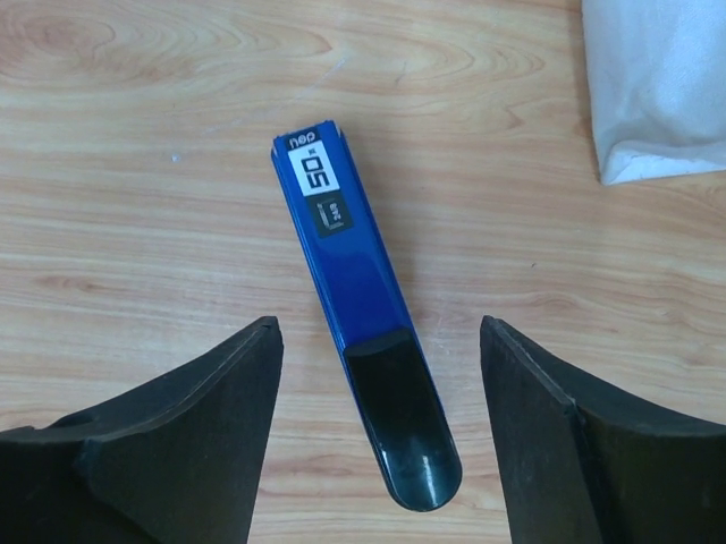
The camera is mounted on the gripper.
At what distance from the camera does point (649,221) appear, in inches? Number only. 8.8
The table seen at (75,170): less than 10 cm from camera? no
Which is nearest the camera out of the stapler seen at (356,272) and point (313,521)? stapler seen at (356,272)
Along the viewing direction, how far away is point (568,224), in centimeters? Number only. 22.1
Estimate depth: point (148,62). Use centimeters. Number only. 20.3
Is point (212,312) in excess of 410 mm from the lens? no
